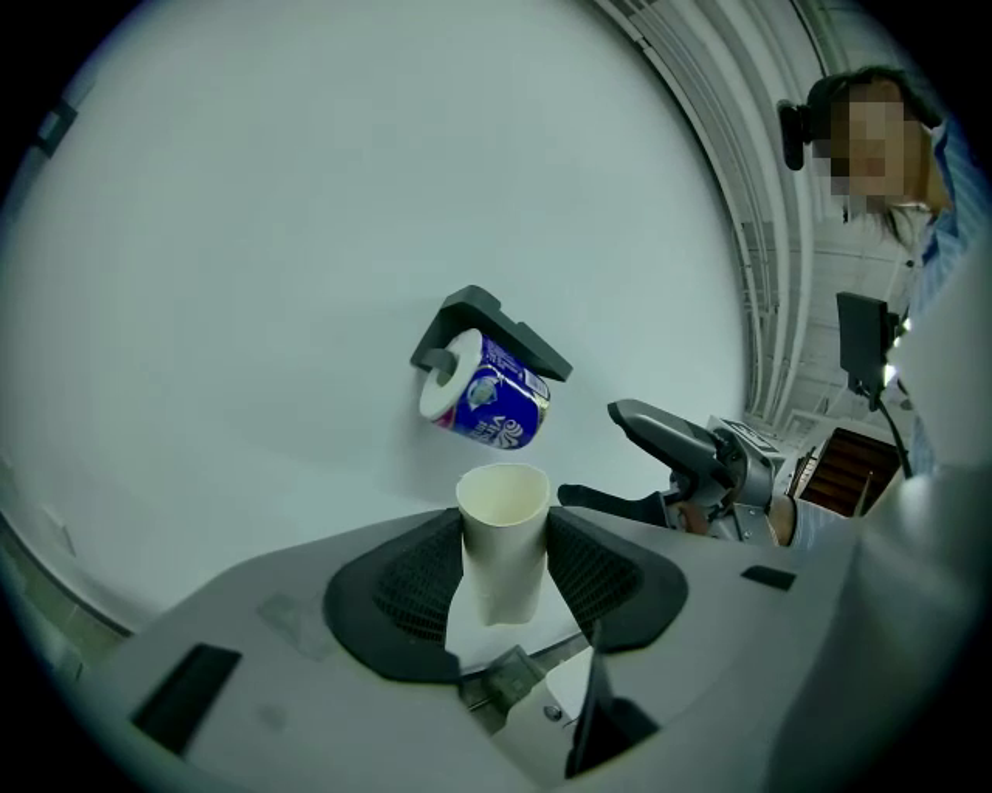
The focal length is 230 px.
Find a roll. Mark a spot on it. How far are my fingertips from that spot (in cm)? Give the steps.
Where the fingertips would meet: pixel (514, 501), depth ≈ 11.0 cm
Roll: pixel (493, 400), depth ≈ 19.9 cm
Forward = object depth - fingertip depth = 19.9 - 11.0 = 8.9 cm
Right of the fingertips ≈ -1.2 cm
Down from the fingertips ≈ -4.8 cm
Straight-line distance = √(forward² + right² + down²) = √(8.9² + (-1.2)² + (-4.8)²) = 10.2 cm
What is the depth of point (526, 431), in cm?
22.8
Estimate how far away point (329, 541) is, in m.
0.06
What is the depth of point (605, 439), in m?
0.53
